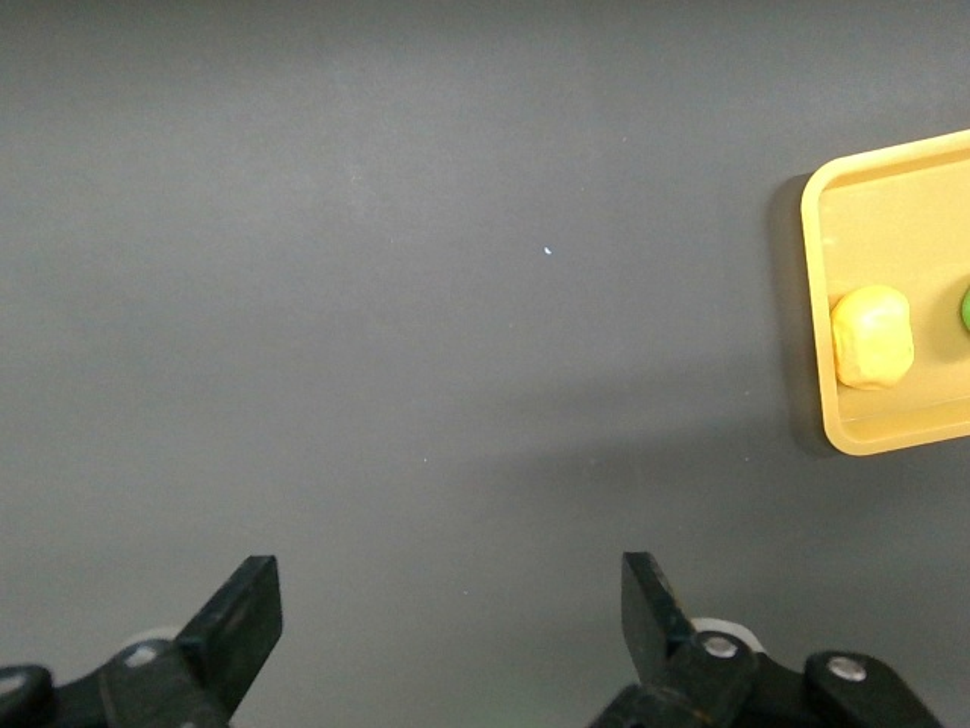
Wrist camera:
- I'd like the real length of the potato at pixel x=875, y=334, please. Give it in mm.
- The real-world length of the potato at pixel x=875, y=334 comes to approximately 87 millimetres.
